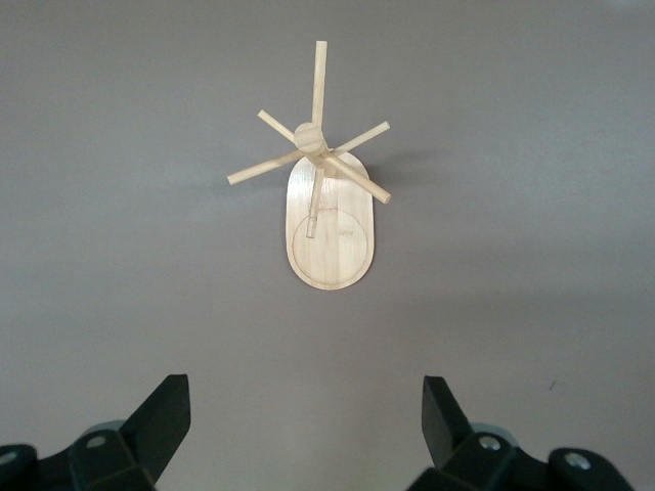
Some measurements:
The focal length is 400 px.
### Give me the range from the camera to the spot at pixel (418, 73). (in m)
Roughly 0.60 meters from the viewpoint.

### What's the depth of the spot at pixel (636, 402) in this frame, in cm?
Maybe 63 centimeters.

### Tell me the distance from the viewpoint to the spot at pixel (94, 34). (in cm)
The camera is 62 centimeters from the spot at pixel (94, 34).

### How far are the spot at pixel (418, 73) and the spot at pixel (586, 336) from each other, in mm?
My estimate is 491 millimeters.

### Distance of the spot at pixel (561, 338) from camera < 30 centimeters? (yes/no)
No.

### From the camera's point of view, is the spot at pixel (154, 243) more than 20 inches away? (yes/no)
Yes.

